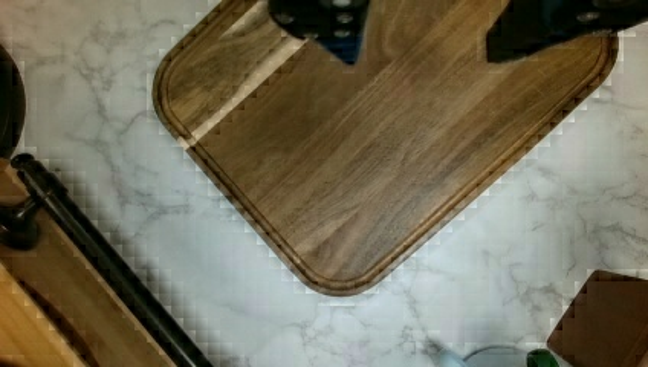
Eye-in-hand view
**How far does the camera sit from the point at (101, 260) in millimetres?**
392

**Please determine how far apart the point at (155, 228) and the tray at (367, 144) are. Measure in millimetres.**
232

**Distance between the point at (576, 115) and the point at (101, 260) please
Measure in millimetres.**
453

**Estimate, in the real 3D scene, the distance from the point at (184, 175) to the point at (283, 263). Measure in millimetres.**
137

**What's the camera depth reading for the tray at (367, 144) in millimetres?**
457

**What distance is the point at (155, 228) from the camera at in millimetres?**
483

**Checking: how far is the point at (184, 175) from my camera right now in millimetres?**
484

